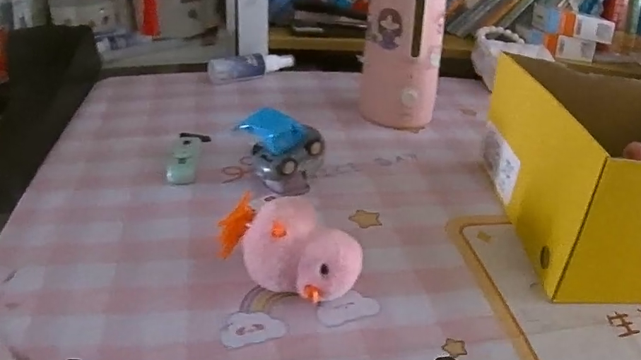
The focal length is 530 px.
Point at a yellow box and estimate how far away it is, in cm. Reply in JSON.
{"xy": [607, 229], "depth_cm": 30.1}
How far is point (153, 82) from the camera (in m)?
0.689
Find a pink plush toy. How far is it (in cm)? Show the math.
Pixel: (289, 250)
Endpoints: (237, 205), (346, 292)
Size in the image = sqrt((346 - 237)**2 + (292 - 205)**2) = 139 px
Physical size ~ 9.1 cm
Depth = focal length * physical size / size in the image = 530 * 9.1 / 139 = 34.7 cm
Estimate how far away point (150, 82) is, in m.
0.682
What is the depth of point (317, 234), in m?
0.330
